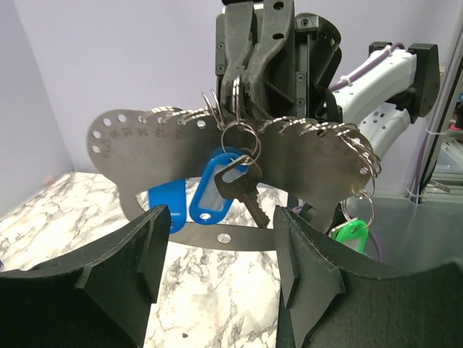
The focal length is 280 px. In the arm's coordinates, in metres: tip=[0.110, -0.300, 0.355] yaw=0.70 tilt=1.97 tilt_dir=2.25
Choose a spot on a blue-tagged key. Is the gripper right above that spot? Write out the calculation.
Blue-tagged key: at (210, 208)
Going straight down, the gripper lands: below the picture
Offset right in the picture ~ -0.008 m
Offset up in the picture ~ 0.014 m
Picture right, in the arm's axes = (cos(yaw), sin(yaw)) = (cos(0.70), sin(0.70)) = (0.765, 0.644)
Picture up, in the arm's axes = (-sin(yaw), cos(yaw)) = (-0.644, 0.765)
Move = offset right * picture right + offset up * picture up = -0.008 * (0.765, 0.644) + 0.014 * (-0.644, 0.765) = (-0.015, 0.006) m
New position = tip + move = (0.110, -0.300) + (-0.015, 0.006) = (0.095, -0.294) m
Distance to move = sqrt((-0.015)**2 + 0.006**2) = 0.016 m
Lined up (within 0.02 m)? 0.016 < 0.02, so yes
